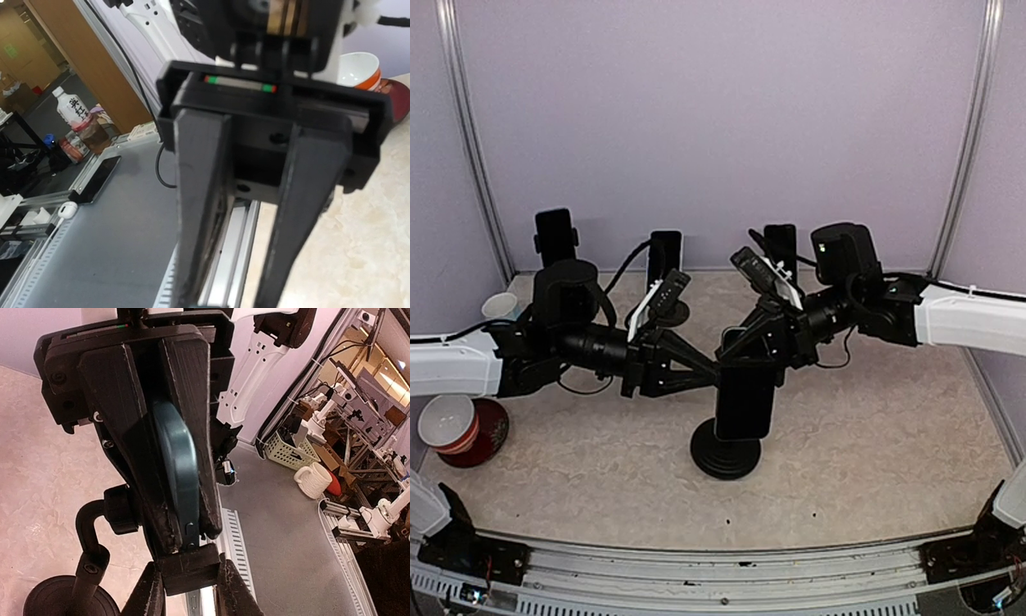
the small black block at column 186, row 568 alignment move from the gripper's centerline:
left 0.001 m / up 0.010 m
